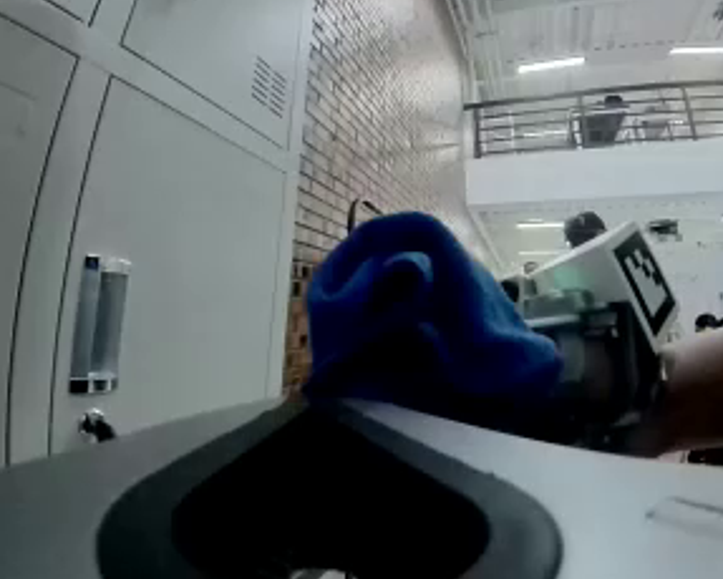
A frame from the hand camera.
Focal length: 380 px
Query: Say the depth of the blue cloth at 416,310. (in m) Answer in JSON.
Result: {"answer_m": 0.12}
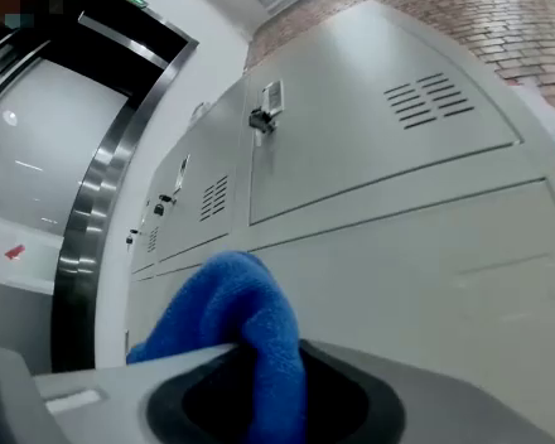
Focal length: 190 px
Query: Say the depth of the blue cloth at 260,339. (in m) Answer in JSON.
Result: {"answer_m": 0.08}
